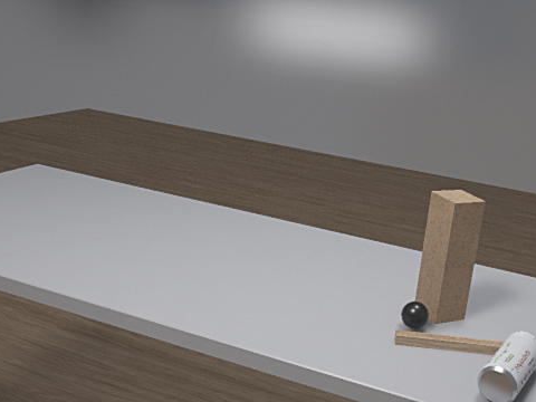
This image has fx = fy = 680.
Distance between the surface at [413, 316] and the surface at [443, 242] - 0.123 m
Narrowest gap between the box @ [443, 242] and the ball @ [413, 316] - 0.021 m
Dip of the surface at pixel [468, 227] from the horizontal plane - 90 degrees
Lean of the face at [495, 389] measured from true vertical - 0 degrees
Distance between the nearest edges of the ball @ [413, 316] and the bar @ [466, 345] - 0.023 m
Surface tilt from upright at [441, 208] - 0 degrees
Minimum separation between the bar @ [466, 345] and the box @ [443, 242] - 0.063 m
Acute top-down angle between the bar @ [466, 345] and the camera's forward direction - 84 degrees
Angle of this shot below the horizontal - 17 degrees
